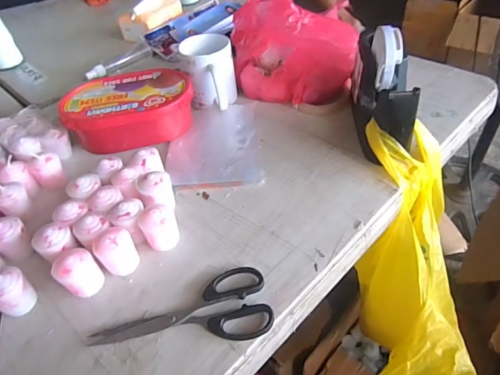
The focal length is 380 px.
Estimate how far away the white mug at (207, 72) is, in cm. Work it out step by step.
Edges: (206, 33), (206, 108)
Real size across the view ≈ 11.7 cm
Size in the image = 108 − 33 = 75 px
Distance = focal length × real size / size in the image = 380 × 11.7 / 75 = 59.3 cm
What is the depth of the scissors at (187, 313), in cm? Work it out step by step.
Edges: (86, 337), (262, 288)
Real size across the view ≈ 17.9 cm
Size in the image = √((262 − 86)² + (337 − 288)²) = 183 px
Distance = focal length × real size / size in the image = 380 × 17.9 / 183 = 37.2 cm
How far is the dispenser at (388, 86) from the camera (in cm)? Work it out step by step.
Edges: (378, 26), (378, 164)
Real size across the view ≈ 18.3 cm
Size in the image = 164 − 26 = 138 px
Distance = focal length × real size / size in the image = 380 × 18.3 / 138 = 50.4 cm
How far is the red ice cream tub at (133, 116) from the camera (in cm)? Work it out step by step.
Edges: (59, 120), (193, 94)
Real size across the view ≈ 21.1 cm
Size in the image = √((193 − 59)² + (120 − 94)²) = 136 px
Distance = focal length × real size / size in the image = 380 × 21.1 / 136 = 59.0 cm
